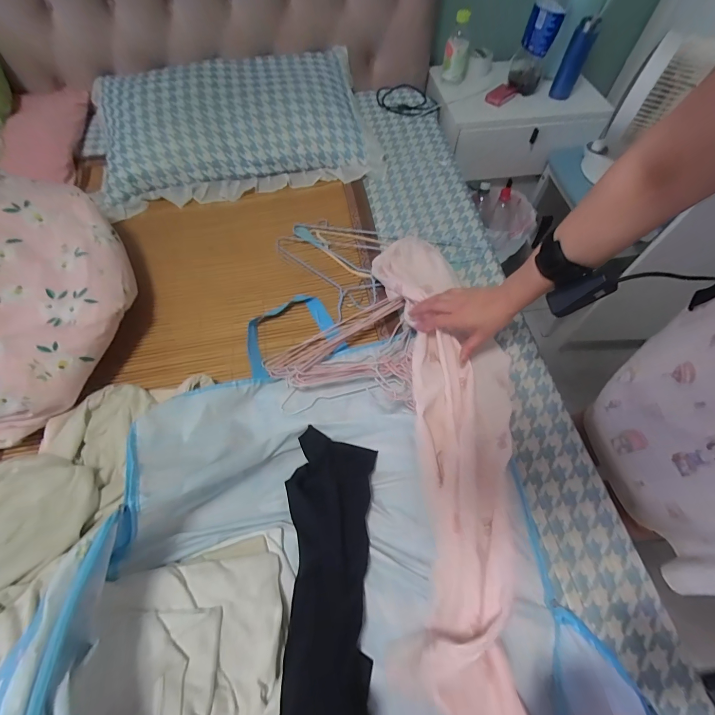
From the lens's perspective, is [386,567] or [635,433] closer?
[386,567]

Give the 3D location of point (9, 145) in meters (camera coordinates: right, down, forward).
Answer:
(-0.952, -0.578, 0.927)

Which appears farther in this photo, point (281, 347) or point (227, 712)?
point (281, 347)

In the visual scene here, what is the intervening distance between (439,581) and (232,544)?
0.944 feet

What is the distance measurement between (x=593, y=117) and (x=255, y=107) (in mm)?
1023

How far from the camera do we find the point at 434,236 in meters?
0.828

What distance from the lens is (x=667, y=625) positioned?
0.443 meters

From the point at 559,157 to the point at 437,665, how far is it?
140.3 centimetres

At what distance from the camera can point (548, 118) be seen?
1.073 m

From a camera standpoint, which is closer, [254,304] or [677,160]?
[677,160]

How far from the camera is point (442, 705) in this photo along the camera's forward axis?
39.9 cm

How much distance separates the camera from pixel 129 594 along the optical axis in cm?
38.7

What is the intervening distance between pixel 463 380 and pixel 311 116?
0.808m

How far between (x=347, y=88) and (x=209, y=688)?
140.8 cm

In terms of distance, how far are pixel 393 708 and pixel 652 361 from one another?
1.894 ft

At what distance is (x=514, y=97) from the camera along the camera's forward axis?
1091 mm

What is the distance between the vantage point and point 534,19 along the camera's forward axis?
0.979 meters

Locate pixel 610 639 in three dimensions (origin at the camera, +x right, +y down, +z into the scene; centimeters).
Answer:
(32.9, 36.8, 44.4)

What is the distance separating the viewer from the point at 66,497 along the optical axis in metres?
0.497

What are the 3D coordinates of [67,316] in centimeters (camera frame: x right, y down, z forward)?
(-50.8, -7.2, 59.4)

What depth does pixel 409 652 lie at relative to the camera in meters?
0.423

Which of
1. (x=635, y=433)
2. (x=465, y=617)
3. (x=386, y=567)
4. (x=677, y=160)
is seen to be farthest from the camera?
(x=635, y=433)

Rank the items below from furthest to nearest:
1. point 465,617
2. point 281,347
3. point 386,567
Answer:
point 281,347, point 386,567, point 465,617
